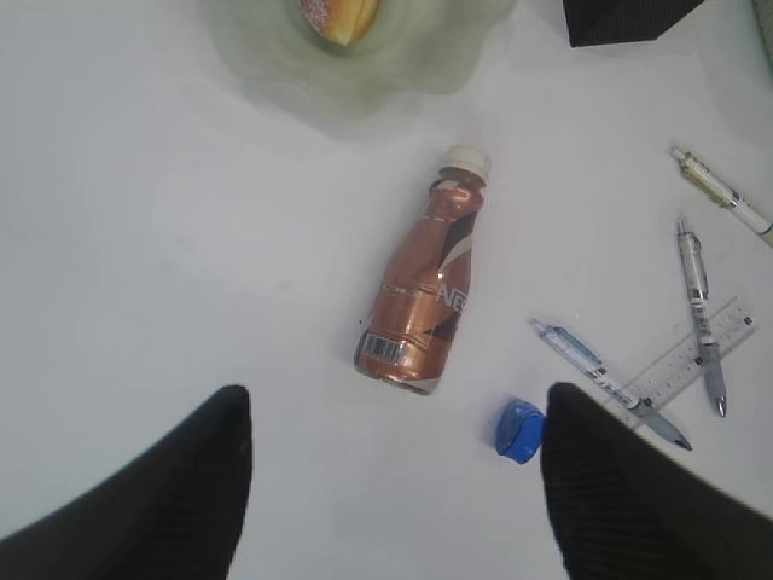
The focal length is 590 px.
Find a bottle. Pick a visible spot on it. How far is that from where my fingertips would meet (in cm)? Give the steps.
Where the fingertips would meet: at (398, 426), depth ≈ 12.0 cm
Bottle: at (404, 347), depth ≈ 36.0 cm
Forward = object depth − fingertip depth = 36.0 − 12.0 = 24.0 cm
Right of the fingertips ≈ 0.8 cm
Down from the fingertips ≈ 1.5 cm
Distance = √(forward² + right² + down²) = √(24.0² + 0.8² + 1.5²) = 24.1 cm
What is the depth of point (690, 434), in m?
0.439
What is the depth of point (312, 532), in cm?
39.9
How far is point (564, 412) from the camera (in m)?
0.105
